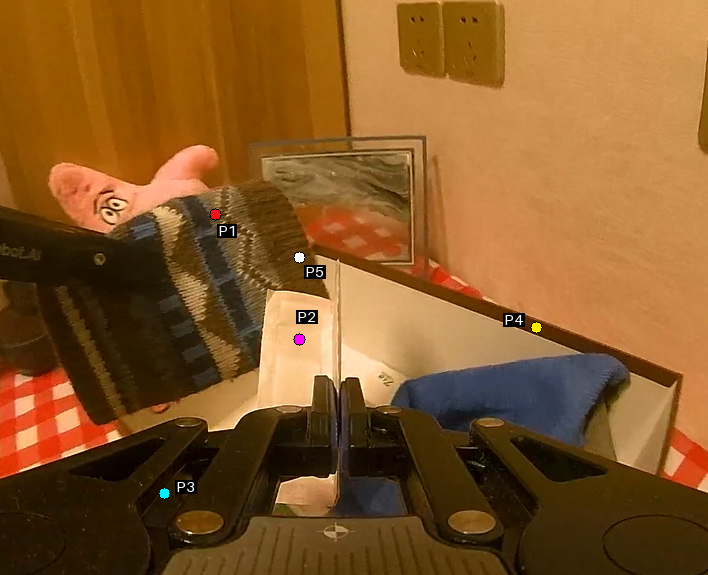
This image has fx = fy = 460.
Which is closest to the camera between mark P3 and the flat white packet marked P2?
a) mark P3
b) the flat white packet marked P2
a
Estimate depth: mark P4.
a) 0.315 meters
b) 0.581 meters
a
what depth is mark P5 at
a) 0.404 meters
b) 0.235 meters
b
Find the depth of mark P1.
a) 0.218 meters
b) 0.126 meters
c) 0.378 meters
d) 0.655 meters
a
